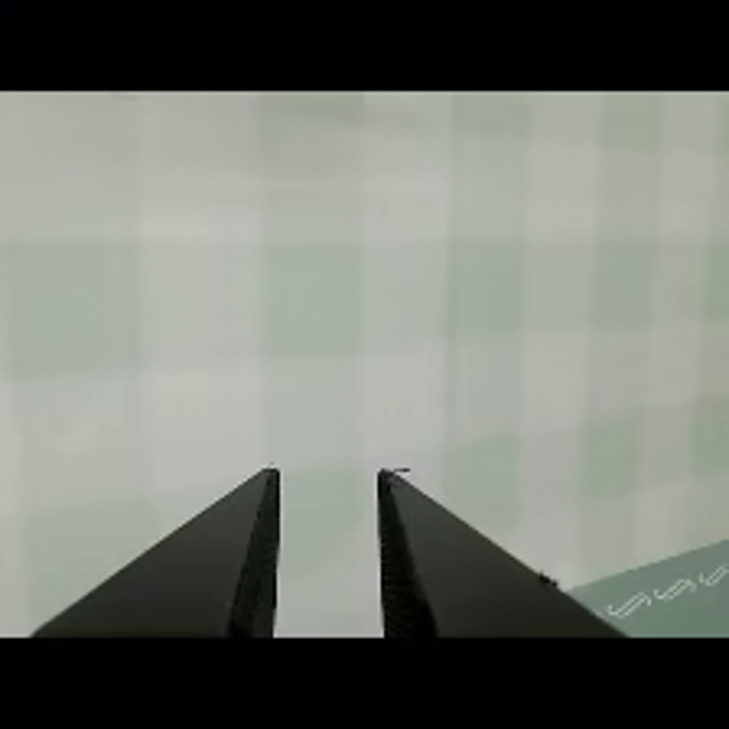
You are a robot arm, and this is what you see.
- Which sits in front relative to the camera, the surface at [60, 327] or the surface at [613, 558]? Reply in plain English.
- The nearer one is the surface at [60, 327].
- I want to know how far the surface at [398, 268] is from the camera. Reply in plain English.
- Looks like 28.1cm.
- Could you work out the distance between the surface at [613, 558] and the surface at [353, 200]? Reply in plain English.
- About 21.7cm.
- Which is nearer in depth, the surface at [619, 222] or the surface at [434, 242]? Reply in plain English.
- It's the surface at [434, 242].
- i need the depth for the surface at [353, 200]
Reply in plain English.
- Close to 26.7cm.
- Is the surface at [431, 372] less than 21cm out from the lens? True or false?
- False.
